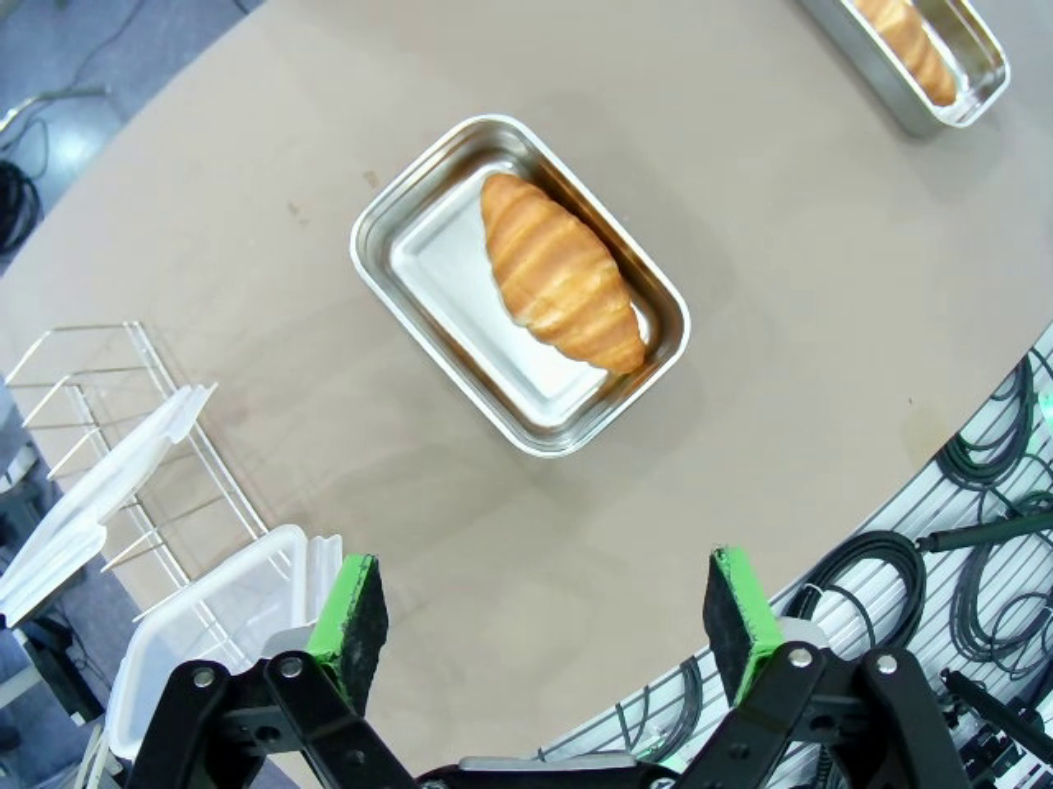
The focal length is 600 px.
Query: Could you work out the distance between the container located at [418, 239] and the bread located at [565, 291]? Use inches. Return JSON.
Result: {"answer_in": 4.3}
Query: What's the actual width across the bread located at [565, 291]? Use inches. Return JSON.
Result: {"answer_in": 2.7}
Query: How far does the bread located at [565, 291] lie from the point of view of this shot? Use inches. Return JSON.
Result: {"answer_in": 13.3}
